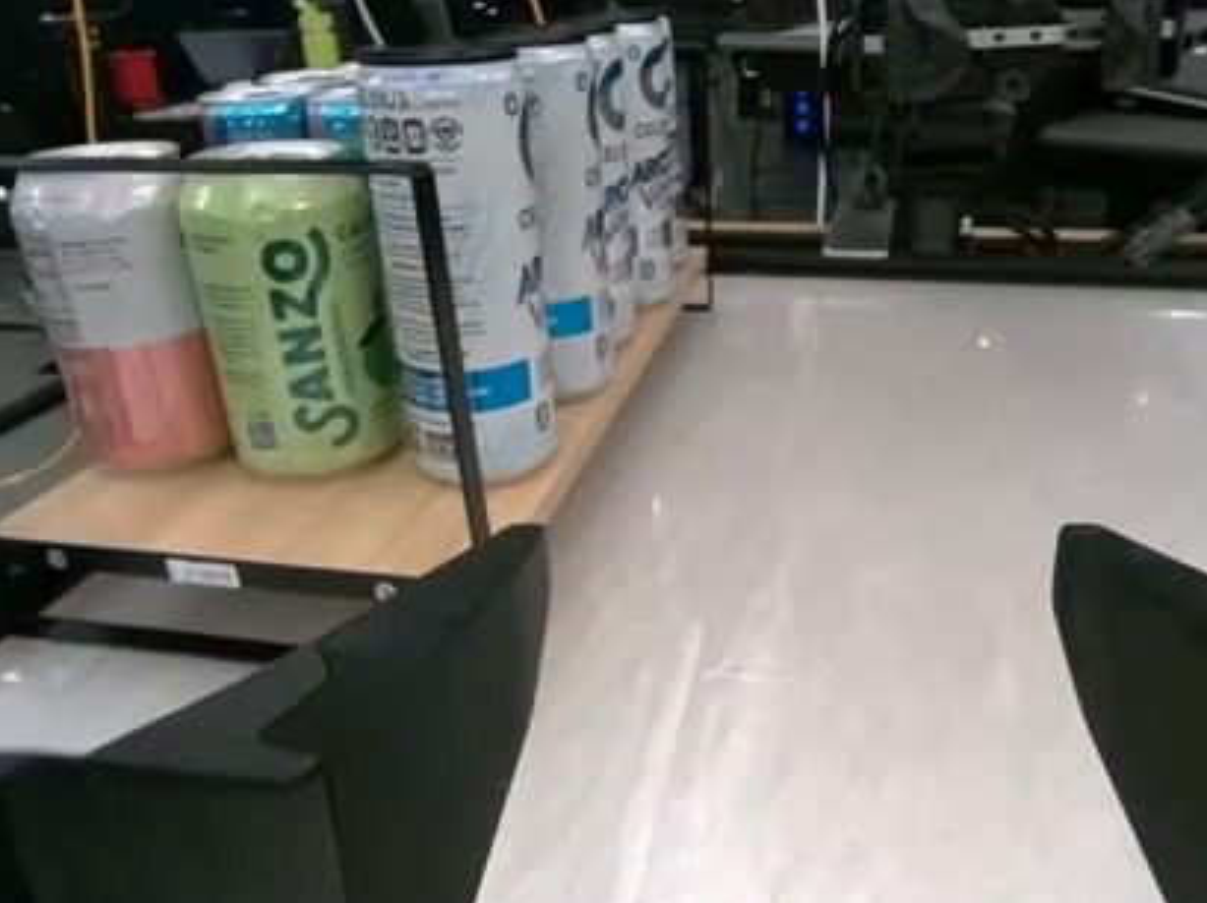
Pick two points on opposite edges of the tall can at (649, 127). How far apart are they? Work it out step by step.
Physical size ≈ 14.9 cm
Edges: (642, 22), (661, 299)
Size in the image = √((661 - 642)² + (299 - 22)²) = 278 px
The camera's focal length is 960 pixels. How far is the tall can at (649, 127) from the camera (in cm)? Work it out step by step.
Distance from the camera = focal length × physical size / size in the image = 960 × 14.9 / 278 = 51.5 cm
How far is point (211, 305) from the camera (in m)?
0.35
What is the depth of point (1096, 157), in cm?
96.4
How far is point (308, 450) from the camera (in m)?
0.36
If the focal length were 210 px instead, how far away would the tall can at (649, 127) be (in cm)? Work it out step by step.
Distance from the camera = focal length × physical size / size in the image = 210 × 14.9 / 278 = 11.3 cm
